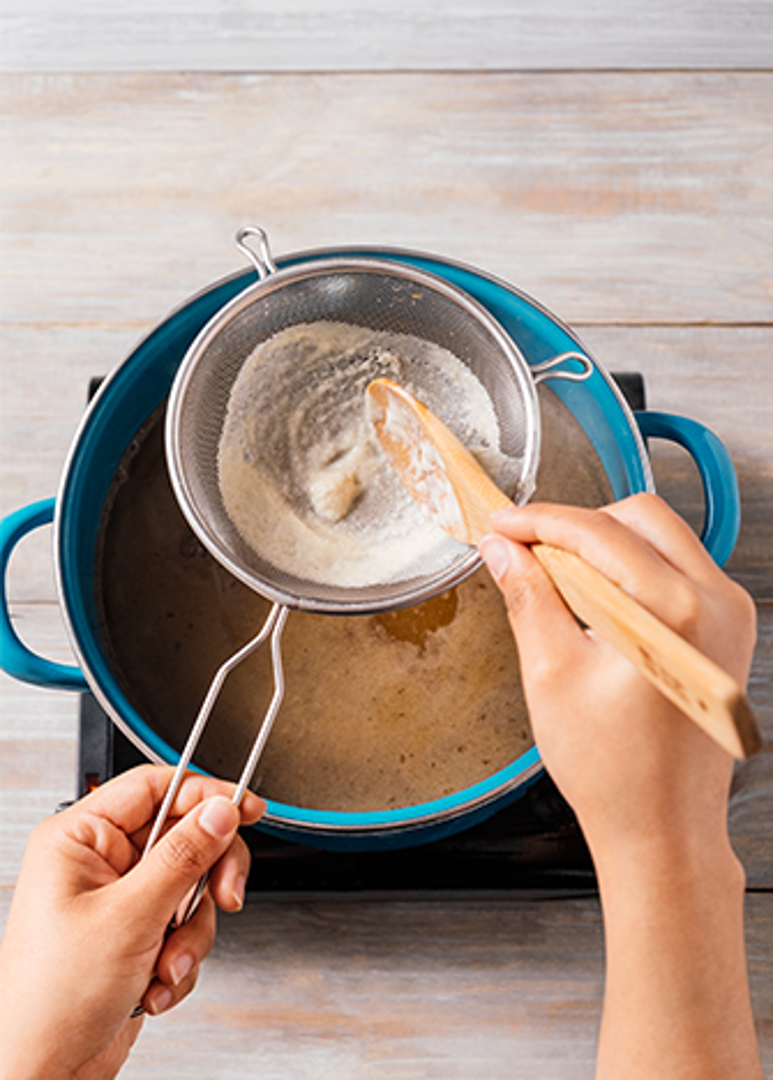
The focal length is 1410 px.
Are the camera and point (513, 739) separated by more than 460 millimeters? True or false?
True
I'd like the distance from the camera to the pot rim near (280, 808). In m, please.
I'd say 0.652 meters.
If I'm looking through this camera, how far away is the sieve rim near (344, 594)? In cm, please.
The camera is 67.4 centimeters from the sieve rim near (344, 594).
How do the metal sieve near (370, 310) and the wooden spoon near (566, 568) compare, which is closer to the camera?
The wooden spoon.
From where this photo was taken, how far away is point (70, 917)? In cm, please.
It's roughly 60.5 centimeters from the lens.
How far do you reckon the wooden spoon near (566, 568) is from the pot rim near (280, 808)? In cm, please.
They're about 19.5 centimeters apart.
